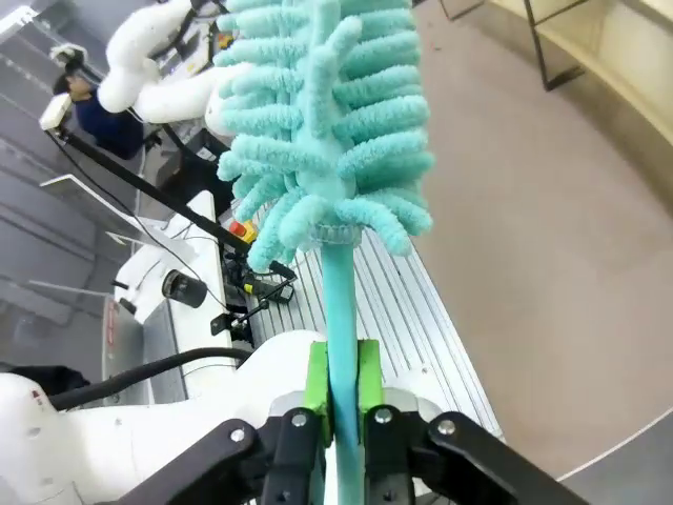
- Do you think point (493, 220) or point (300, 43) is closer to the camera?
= point (300, 43)
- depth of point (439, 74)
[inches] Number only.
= 32.1
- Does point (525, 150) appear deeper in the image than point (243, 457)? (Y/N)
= Y.
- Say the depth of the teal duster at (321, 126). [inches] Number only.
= 3.8
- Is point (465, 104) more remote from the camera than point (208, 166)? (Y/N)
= N.
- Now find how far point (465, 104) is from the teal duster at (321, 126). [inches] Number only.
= 29.8
